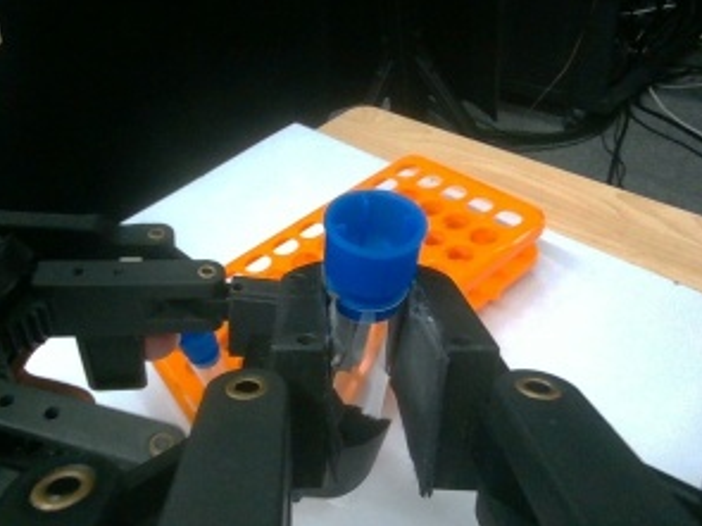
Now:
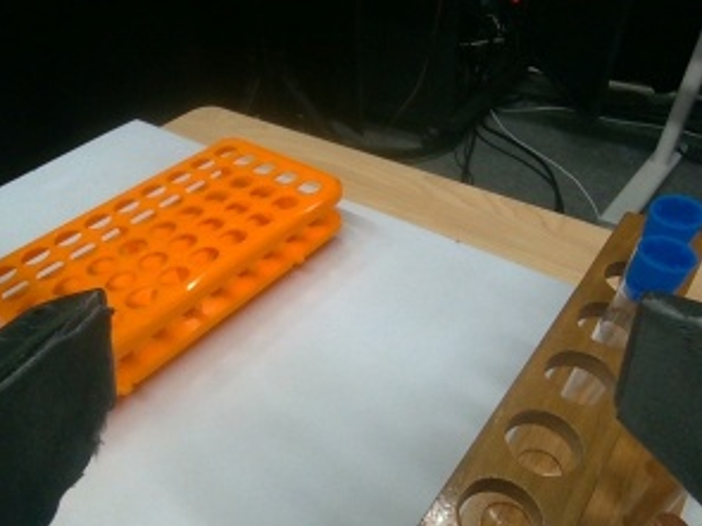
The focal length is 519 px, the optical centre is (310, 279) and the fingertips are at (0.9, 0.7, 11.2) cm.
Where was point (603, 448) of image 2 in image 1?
out of view
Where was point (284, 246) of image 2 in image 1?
[484, 282]
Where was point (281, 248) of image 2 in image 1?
[482, 285]
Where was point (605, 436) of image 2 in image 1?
out of view
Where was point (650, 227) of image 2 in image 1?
out of view
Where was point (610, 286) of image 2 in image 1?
out of view
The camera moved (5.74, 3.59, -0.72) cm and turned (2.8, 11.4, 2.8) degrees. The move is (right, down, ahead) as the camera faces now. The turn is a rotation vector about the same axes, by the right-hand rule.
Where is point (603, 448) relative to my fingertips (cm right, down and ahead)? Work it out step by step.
Match in image 1: out of view, so can't triangulate
Estimated depth ≈ 15.8 cm
Right of the camera = (x - centre x) * depth / focal length = (603 - 310) * 15.8 / 519 = 8.9 cm
Down from the camera = (y - centre y) * depth / focal length = (448 - 279) * 15.8 / 519 = 5.1 cm
From the fingertips = (right, down, depth) - fingertips = (8.9, 5.1, 15.8) - (0.9, 0.7, 11.2) = (8.0, 4.4, 4.6) cm
Between the fingers? no
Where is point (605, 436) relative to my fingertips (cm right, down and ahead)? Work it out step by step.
Match in image 1: out of view, so can't triangulate
Estimated depth ≈ 16.0 cm
Right of the camera = (x - centre x) * depth / focal length = (605 - 310) * 16.0 / 519 = 9.1 cm
Down from the camera = (y - centre y) * depth / focal length = (436 - 279) * 16.0 / 519 = 4.8 cm
From the fingertips = (right, down, depth) - fingertips = (9.1, 4.8, 16.0) - (0.9, 0.7, 11.2) = (8.2, 4.1, 4.8) cm
Between the fingers? no
